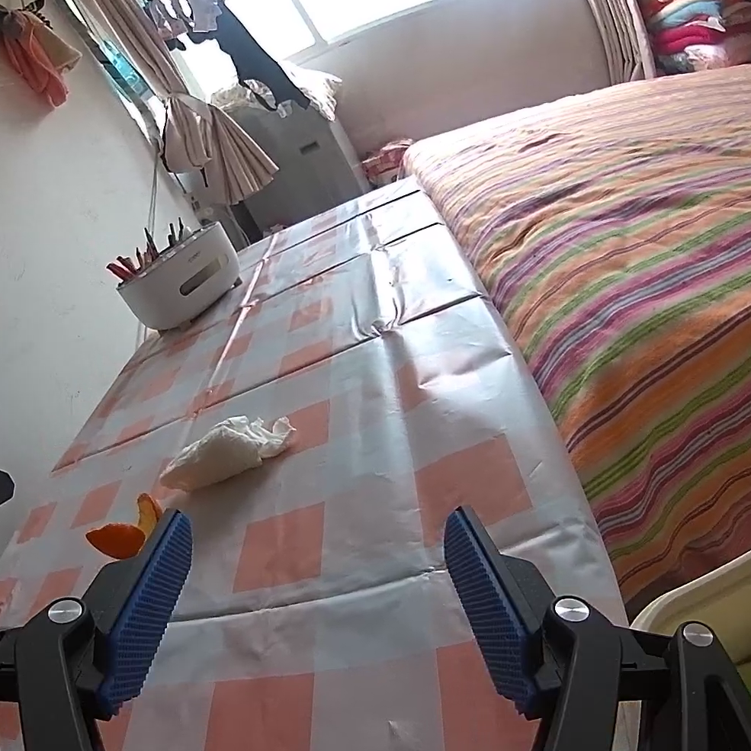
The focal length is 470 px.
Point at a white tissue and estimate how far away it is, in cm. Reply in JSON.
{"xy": [235, 444], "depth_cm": 32.8}
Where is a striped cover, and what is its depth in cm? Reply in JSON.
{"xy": [696, 255], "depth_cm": 26.2}
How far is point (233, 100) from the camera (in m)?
1.638
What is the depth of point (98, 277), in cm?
106.4
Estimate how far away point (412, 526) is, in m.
0.232
